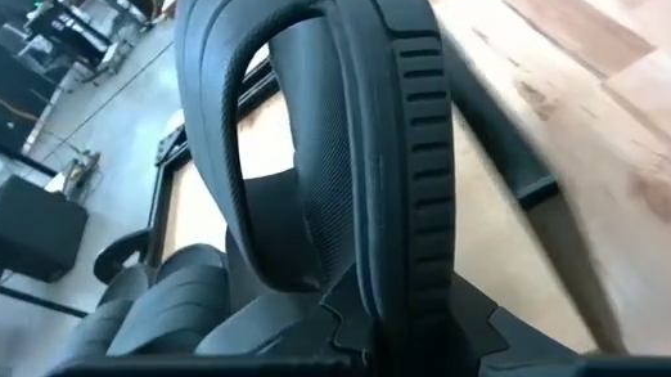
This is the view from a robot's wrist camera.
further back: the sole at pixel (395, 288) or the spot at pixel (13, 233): spot at pixel (13, 233)
